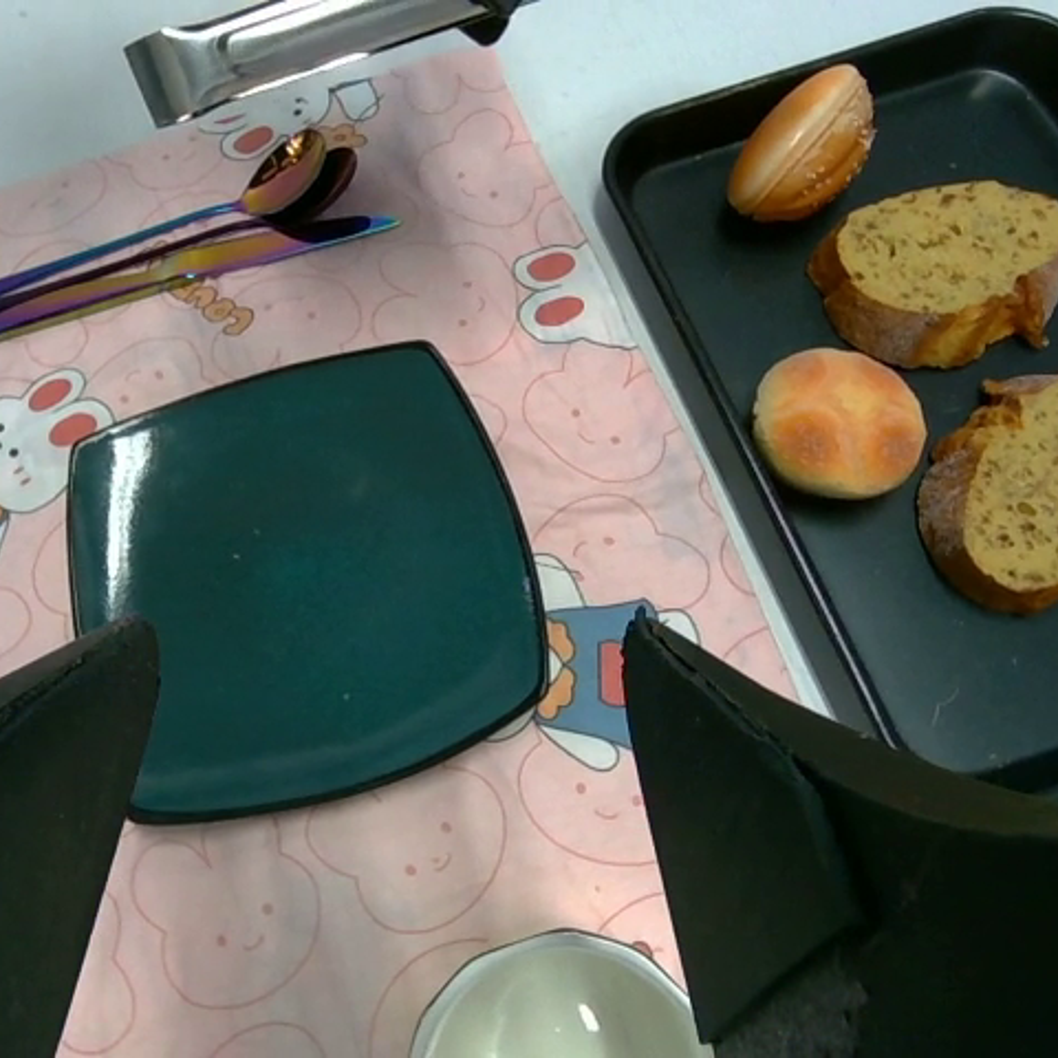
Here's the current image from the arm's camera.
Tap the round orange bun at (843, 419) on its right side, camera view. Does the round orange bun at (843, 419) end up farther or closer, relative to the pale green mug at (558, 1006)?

Closer.

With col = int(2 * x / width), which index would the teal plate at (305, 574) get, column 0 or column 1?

Column 0.

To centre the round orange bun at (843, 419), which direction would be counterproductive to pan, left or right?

Left.

